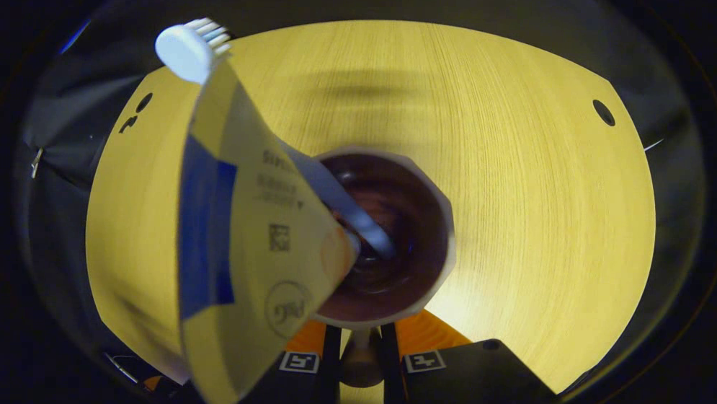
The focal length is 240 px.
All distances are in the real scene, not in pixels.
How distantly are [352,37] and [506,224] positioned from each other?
0.31m

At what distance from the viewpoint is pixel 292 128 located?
21.2 cm

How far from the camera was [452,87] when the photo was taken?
0.675 ft

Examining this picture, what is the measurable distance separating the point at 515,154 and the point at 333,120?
0.599 ft

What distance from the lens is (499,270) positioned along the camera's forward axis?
164mm

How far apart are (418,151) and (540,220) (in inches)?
5.54

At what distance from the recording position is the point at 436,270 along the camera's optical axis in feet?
0.27

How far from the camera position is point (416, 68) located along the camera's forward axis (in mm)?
215

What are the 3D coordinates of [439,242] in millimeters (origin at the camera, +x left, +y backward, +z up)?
(-32, -86, -18)

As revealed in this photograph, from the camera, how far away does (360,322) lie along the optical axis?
7.4 cm

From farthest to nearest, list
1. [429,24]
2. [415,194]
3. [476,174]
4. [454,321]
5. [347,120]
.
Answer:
[429,24] > [347,120] > [476,174] > [454,321] > [415,194]

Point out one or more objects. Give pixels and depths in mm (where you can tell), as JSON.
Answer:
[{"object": "cup", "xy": [437, 265], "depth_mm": 83}, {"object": "toothpaste tube", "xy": [241, 236]}]

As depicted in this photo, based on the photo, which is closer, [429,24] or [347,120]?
[347,120]

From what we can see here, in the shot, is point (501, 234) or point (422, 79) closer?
point (501, 234)

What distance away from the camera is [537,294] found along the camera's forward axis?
152 mm

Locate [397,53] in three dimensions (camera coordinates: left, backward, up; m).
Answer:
(-0.048, -0.223, 0.202)

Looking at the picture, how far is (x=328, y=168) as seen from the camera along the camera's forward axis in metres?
0.09

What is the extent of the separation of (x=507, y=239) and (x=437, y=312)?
91mm
